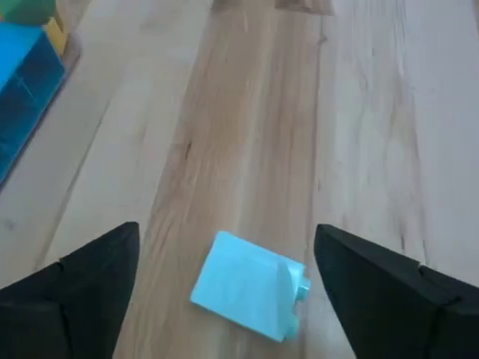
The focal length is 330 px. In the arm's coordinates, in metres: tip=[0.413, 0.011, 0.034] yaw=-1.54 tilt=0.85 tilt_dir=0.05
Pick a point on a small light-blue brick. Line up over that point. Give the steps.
Small light-blue brick: pixel (249, 287)
Where the gripper would land: (224, 260)
Gap right in the image ≈ 0.010 m
Gap up in the image ≈ -0.011 m
Image right, in the arm's axes = (cos(yaw), sin(yaw)) = (cos(-1.54), sin(-1.54)) = (0.031, -1.000)
Image up, in the arm's axes = (-sin(yaw), cos(yaw)) = (1.000, 0.031)
Move = gap right × image right + gap up × image up = 0.010 × (0.031, -1.000) + (-0.011) × (1.000, 0.031) = (-0.011, -0.010) m
Target = tip + move = (0.413, 0.011) + (-0.011, -0.010) = (0.402, 0.001) m
Length of the move = √((-0.011)² + (-0.010)²) = 0.015 m
Lined up already (within 0.02 m)? 0.015 < 0.02, so yes
